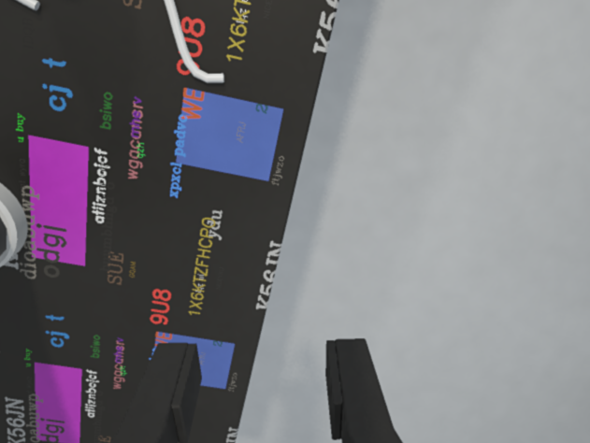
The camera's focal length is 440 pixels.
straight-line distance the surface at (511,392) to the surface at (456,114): 1.17m
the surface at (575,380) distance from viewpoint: 1.76m
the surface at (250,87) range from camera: 0.34m
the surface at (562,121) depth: 1.32m
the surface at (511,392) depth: 1.77m
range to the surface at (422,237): 1.47m
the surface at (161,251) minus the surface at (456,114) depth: -0.90m
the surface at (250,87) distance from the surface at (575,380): 1.96m
